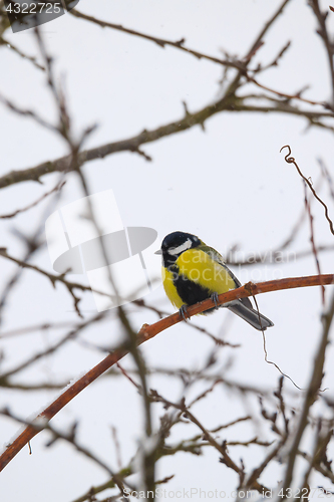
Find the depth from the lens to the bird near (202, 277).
63.1 cm from the camera.
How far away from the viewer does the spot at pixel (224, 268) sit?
The camera is 65.1 cm from the spot at pixel (224, 268).
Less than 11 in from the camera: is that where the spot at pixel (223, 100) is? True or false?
false
